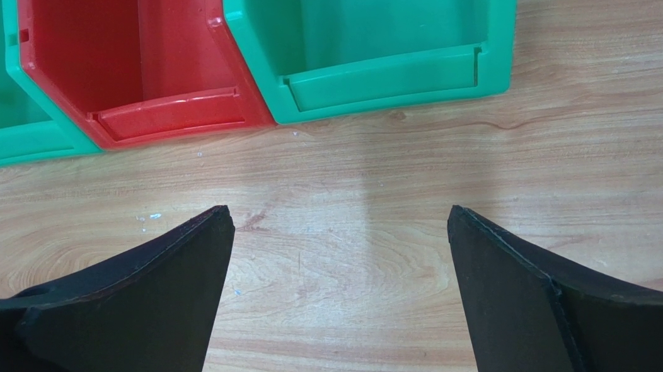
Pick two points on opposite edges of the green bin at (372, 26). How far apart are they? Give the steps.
Real size: about 12.2 cm
Edge pixels: (233, 35), (513, 35)
Apparent size = 513 - 233 = 280 px
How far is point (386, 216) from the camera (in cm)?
23.5
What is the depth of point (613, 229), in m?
0.203
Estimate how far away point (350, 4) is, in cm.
24.4
